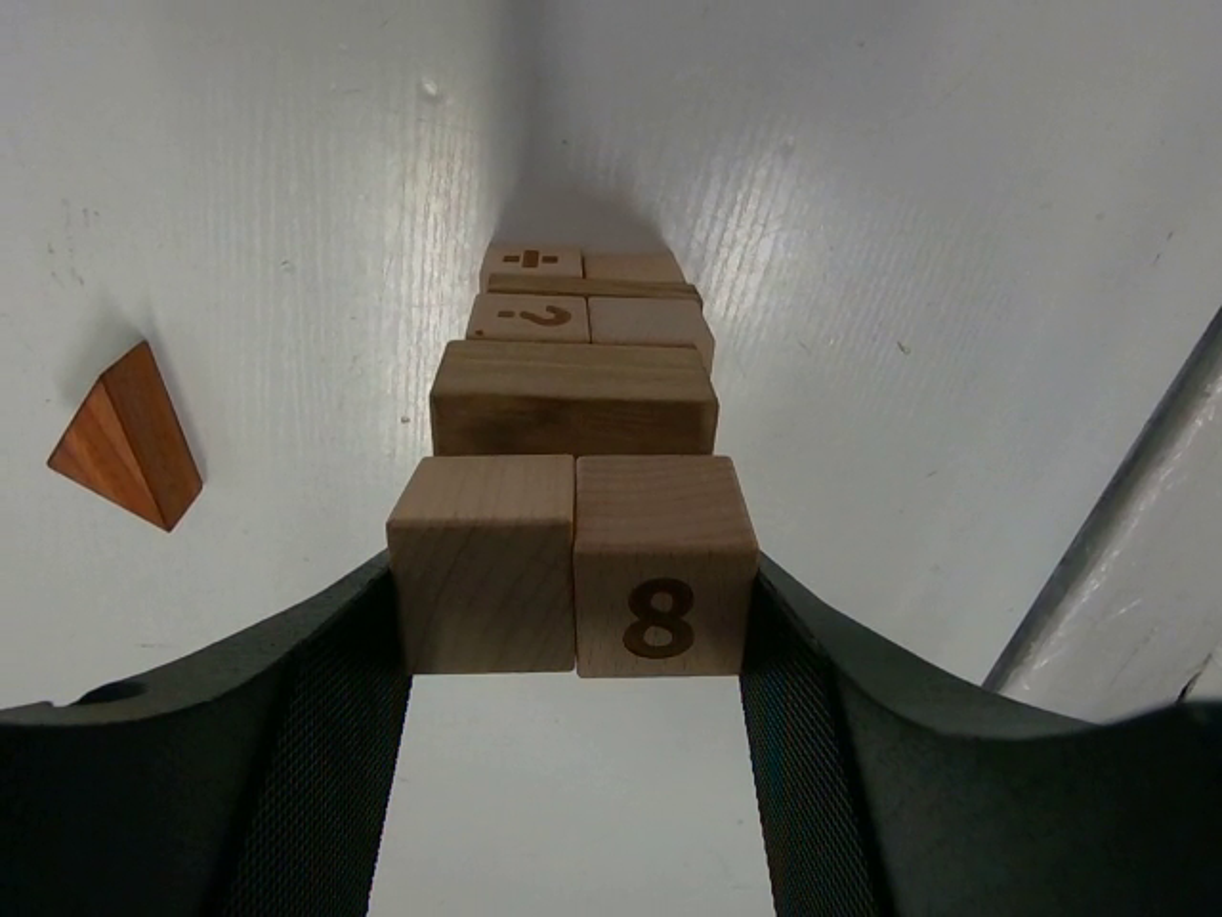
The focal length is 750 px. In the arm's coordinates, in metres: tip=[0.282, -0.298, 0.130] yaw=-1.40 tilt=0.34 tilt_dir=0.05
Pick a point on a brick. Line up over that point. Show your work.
Brick: at (575, 400)
Spot straight below the gripper: (578, 552)
Gap right in the image: about -0.001 m
Gap up in the image: about 0.025 m
Image right, in the arm's axes = (cos(yaw), sin(yaw)) = (cos(-1.40), sin(-1.40)) = (0.170, -0.985)
Image up, in the arm's axes = (-sin(yaw), cos(yaw)) = (0.985, 0.170)
Move = gap right * image right + gap up * image up = -0.001 * (0.170, -0.985) + 0.025 * (0.985, 0.170) = (0.024, 0.005) m
New position = tip + move = (0.282, -0.298) + (0.024, 0.005) = (0.306, -0.293) m
Length of the move = sqrt(0.024^2 + 0.005^2) = 0.025 m
Already lined up (within 0.02 m)? 0.025 >= 0.02, so no
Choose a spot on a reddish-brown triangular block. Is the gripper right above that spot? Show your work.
Reddish-brown triangular block: at (132, 436)
Spot straight below the gripper: (578, 552)
Gap right in the image: about -0.143 m
Gap up in the image: about -0.024 m (as if seen from straight overhead; perspective puts the point's pixel above the landing spot)
Image right, in the arm's axes = (cos(yaw), sin(yaw)) = (cos(-1.40), sin(-1.40)) = (0.170, -0.985)
Image up, in the arm's axes = (-sin(yaw), cos(yaw)) = (0.985, 0.170)
Move = gap right * image right + gap up * image up = -0.143 * (0.170, -0.985) + (-0.024) * (0.985, 0.170) = (-0.048, 0.137) m
New position = tip + move = (0.282, -0.298) + (-0.048, 0.137) = (0.234, -0.161) m
Length of the move = sqrt((-0.048)^2 + 0.137^2) = 0.145 m
Lined up (within 0.02 m)? 0.145 >= 0.02, so no
